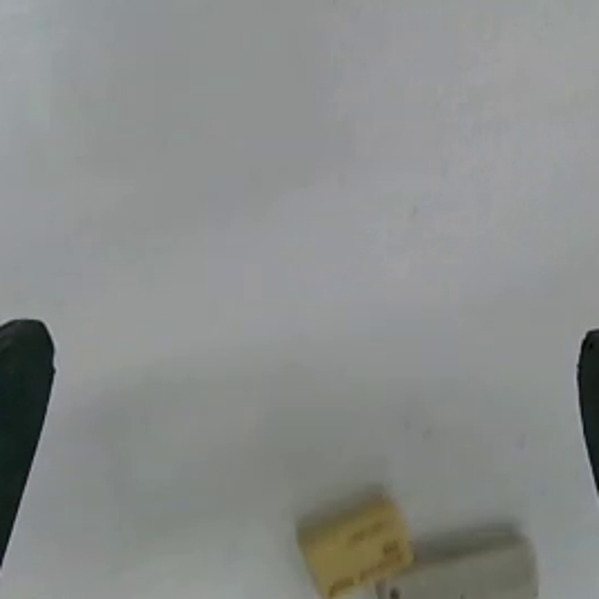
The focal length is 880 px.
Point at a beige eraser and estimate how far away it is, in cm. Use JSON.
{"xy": [354, 550], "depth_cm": 28.4}
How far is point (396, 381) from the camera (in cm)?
29.6
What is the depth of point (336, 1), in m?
0.286
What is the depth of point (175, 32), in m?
0.273
